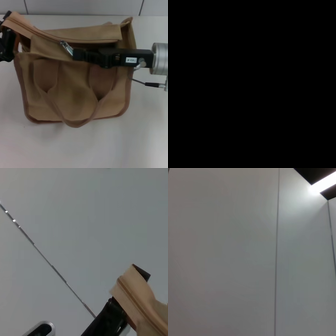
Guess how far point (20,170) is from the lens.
From the viewpoint of this photo, point (20,170) is 740 mm away.
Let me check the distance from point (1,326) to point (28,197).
The vector from point (1,326) to point (28,197) has a length of 283 mm.
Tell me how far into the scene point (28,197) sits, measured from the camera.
Judging by eye, point (28,197) is 741 mm from the camera.
